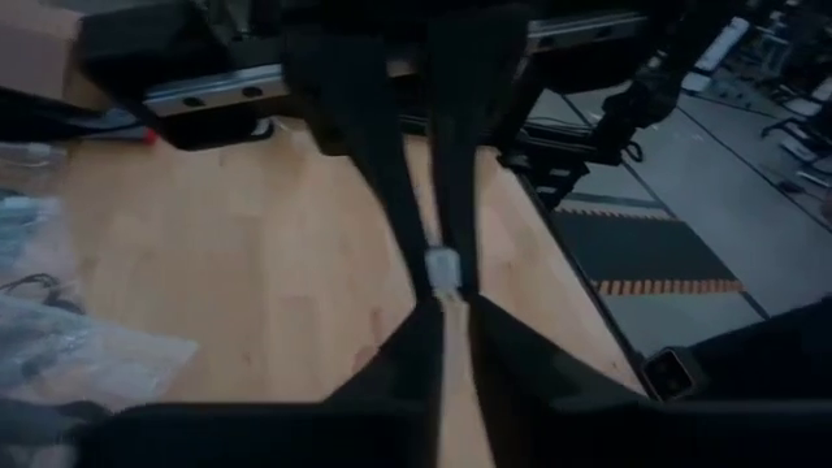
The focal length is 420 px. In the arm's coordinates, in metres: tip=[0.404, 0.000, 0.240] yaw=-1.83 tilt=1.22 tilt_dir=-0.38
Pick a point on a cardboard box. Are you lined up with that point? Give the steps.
Cardboard box: pixel (39, 27)
Where the gripper would land if lowered vertically: below the image
Gap right in the image ≈ -0.304 m
Gap up in the image ≈ 0.300 m
Image right, in the arm's axes = (cos(yaw), sin(yaw)) = (cos(-1.83), sin(-1.83)) = (-0.256, -0.967)
Image up, in the arm's axes = (-sin(yaw), cos(yaw)) = (0.967, -0.256)
Move = gap right · image right + gap up · image up = -0.304 · (-0.256, -0.967) + 0.300 · (0.967, -0.256) = (0.368, 0.217) m
Goal = tip + move = (0.404, 0.000) + (0.368, 0.217) = (0.772, 0.217) m
Length of the move = √(0.368² + 0.217²) = 0.427 m
Lined up (within 0.02 m)? 0.427 ≥ 0.02, so no
